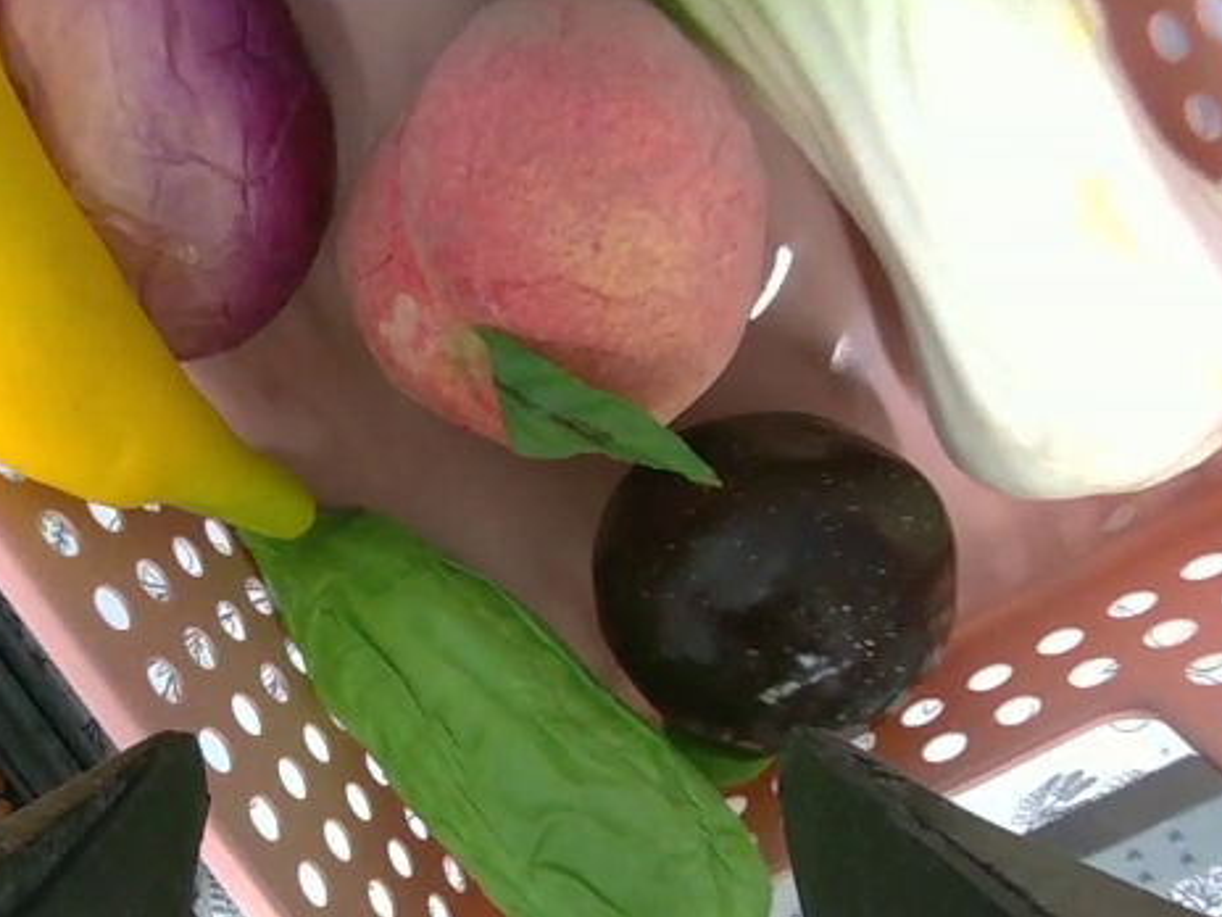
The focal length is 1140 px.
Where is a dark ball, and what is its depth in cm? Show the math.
Location: (775, 575)
Edges: (598, 623), (953, 535)
Apparent size = √((953 − 598)² + (623 − 535)²) = 366 px
Real size ≈ 6.3 cm
Depth = focal length × real size / apparent size = 1140 × 6.3 / 366 = 19.6 cm
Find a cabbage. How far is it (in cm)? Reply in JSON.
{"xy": [1002, 233], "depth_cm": 16.9}
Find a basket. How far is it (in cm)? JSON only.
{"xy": [1212, 654], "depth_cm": 19.3}
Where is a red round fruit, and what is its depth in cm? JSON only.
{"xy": [564, 206], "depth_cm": 16.1}
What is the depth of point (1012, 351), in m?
0.177
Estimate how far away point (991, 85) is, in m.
0.162
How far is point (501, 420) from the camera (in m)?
0.183
